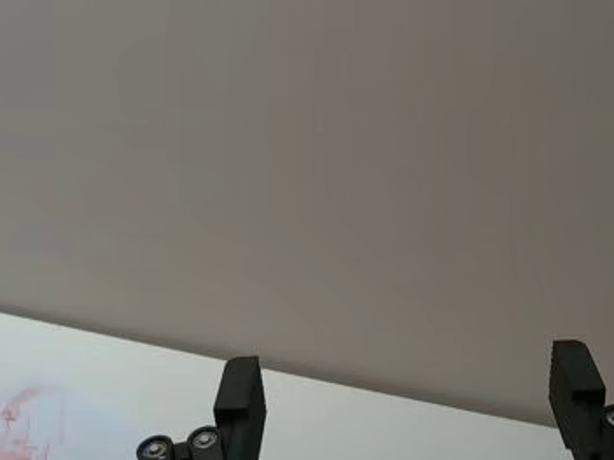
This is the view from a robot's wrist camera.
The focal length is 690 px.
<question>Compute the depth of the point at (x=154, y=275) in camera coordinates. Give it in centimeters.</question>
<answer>Roughly 54.7 cm</answer>
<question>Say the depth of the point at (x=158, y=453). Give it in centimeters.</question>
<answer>Roughly 14.5 cm</answer>
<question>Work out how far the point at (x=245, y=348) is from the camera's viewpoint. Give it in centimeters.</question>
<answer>Roughly 54.6 cm</answer>
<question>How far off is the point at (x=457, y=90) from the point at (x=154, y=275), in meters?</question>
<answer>Roughly 0.283 m</answer>
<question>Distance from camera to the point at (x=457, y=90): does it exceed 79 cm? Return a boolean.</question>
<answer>False</answer>
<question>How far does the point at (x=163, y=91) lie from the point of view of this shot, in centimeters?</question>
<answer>Roughly 46.5 cm</answer>
